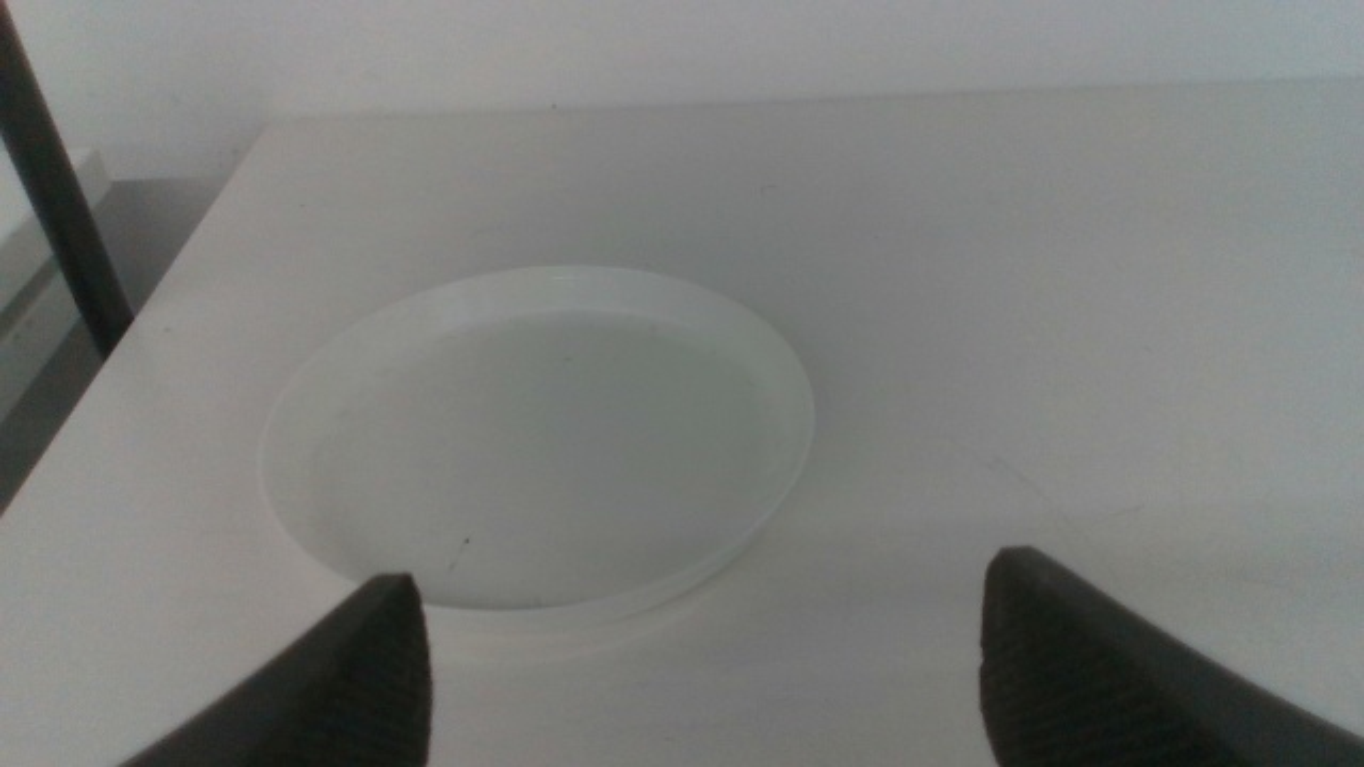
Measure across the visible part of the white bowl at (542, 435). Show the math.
Physical size ~ 18.5 cm
Edges: (271, 413), (803, 462)
Size in pixels = sqrt((803 - 271)**2 + (462 - 413)**2) = 534 px
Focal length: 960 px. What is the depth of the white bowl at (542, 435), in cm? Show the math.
Distance = focal length * physical size / size in pixels = 960 * 18.5 / 534 = 33.3 cm
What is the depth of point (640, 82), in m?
0.594
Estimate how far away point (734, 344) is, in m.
0.377
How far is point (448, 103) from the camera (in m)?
0.595
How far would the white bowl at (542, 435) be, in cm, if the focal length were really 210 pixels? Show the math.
Distance = focal length * physical size / size in pixels = 210 * 18.5 / 534 = 7.3 cm
